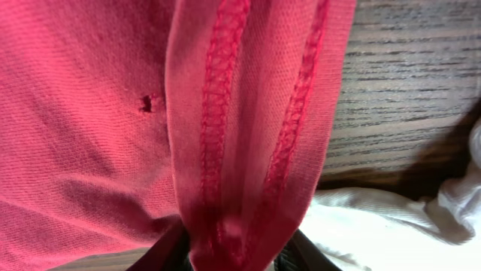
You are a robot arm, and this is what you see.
Which direction along each gripper axis, and how far, to get the fingertips on the doubled hem seen at (218,113) (inches)? 0.2 to the left, 1.9 up and 0.4 back
